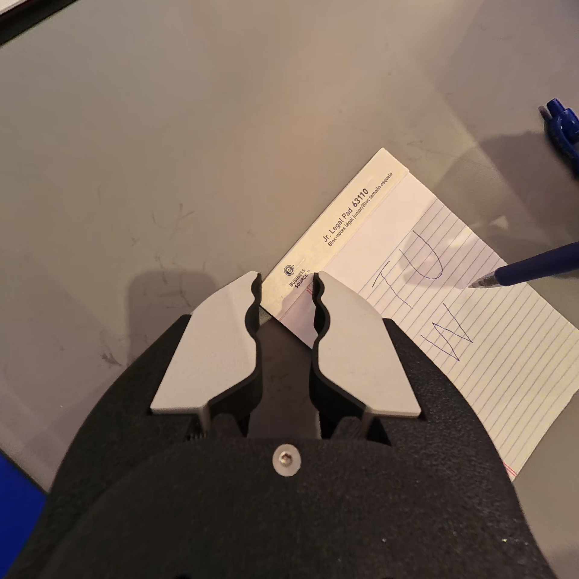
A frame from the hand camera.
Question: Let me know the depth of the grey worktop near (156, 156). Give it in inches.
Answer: Approximately 5.6 inches.

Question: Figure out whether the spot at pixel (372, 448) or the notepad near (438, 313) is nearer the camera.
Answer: The spot at pixel (372, 448) is in front.

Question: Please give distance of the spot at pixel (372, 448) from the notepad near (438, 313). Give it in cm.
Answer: About 13.2 centimetres, straight-line.

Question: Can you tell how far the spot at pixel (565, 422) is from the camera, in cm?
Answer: I'd estimate 16.3 centimetres.

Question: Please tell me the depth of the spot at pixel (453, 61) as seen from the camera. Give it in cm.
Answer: I'd estimate 16.7 centimetres.

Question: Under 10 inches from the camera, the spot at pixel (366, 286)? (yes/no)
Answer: yes

